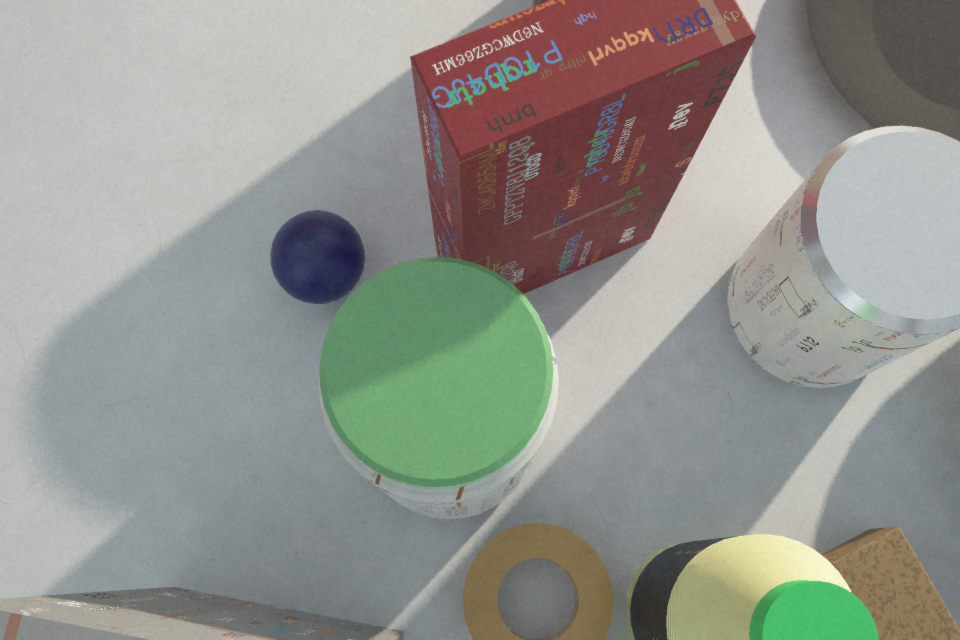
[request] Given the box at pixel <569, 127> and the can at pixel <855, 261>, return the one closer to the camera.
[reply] The box is in front.
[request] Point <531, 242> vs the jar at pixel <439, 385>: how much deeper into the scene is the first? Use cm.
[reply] Point <531, 242> is farther by 8.3 centimeters.
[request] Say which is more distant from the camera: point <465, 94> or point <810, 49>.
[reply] Point <810, 49> is further.
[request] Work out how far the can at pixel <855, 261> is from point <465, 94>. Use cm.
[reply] approx 14.7 centimeters
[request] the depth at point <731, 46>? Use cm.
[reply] About 27.4 centimeters from the camera.
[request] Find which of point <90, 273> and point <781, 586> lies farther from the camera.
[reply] Point <90, 273> is more distant.
